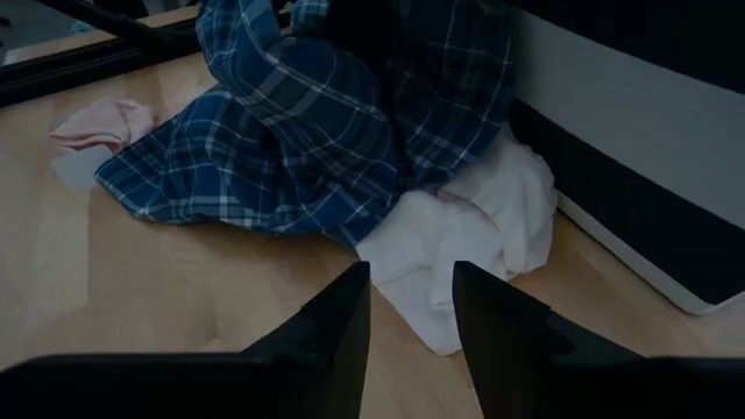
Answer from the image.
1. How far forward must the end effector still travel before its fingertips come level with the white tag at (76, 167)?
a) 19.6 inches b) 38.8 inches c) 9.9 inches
c)
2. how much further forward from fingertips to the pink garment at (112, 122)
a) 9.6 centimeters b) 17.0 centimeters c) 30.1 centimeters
c)
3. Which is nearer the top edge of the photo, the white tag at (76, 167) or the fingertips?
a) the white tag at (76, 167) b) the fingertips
a)
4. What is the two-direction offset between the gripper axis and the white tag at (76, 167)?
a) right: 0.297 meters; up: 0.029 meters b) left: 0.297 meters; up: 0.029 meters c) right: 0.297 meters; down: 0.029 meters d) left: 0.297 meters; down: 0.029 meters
d)
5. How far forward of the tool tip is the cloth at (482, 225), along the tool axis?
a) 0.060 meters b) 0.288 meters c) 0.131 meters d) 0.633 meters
c)
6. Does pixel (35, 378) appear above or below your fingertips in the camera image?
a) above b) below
b)
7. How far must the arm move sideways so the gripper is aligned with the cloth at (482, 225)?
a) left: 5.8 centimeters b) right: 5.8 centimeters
b)
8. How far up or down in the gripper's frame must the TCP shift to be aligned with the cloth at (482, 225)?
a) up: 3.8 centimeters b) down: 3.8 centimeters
b)
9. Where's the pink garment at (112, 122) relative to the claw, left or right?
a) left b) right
a)
